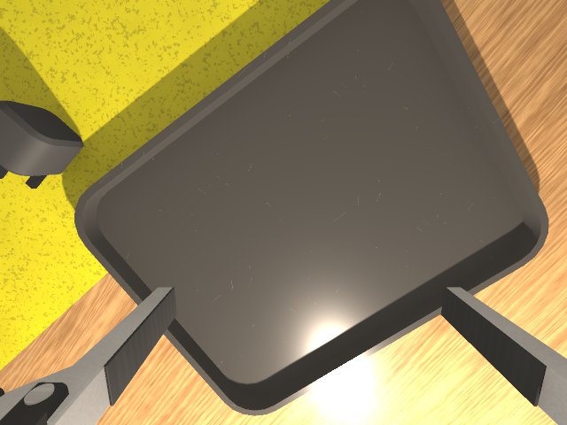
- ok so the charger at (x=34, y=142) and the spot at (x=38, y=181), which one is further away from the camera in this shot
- The spot at (x=38, y=181).
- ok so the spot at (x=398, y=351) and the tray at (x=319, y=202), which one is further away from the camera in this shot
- The spot at (x=398, y=351).
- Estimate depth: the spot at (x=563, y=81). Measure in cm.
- About 19.8 centimetres.
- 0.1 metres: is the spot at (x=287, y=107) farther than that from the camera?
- Yes.
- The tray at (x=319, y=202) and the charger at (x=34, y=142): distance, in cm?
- About 19.8 centimetres.
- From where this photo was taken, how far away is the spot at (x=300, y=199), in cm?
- About 21.0 centimetres.
